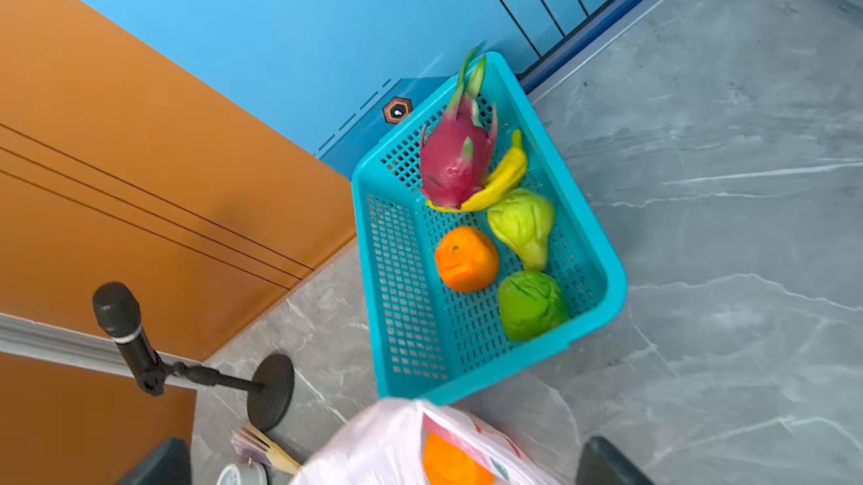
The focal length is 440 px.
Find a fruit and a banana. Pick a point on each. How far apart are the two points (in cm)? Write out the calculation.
Fruit: at (468, 263), depth ≈ 51.0 cm
Banana: at (507, 176), depth ≈ 54.6 cm
Offset across the image ≈ 11.2 cm
Depth offset = 54.6 - 51.0 = 3.6 cm
Distance = √(offset across the image² + depth offset²) = √(11.2² + 3.6²) = 11.8 cm
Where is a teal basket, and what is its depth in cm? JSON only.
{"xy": [442, 347], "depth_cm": 53.5}
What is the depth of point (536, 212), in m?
0.47
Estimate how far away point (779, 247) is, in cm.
36.1
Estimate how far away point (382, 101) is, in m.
0.62
